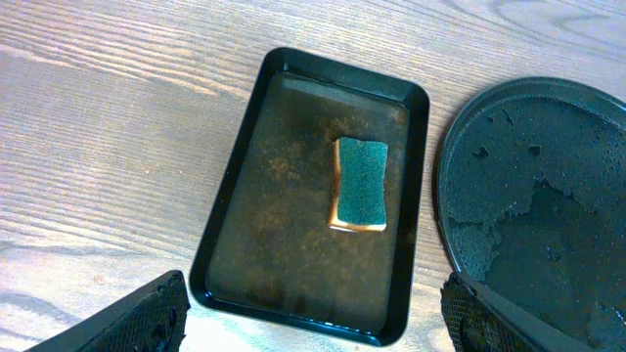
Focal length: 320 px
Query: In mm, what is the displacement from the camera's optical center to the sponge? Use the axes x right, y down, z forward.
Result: [40, 33, 306]
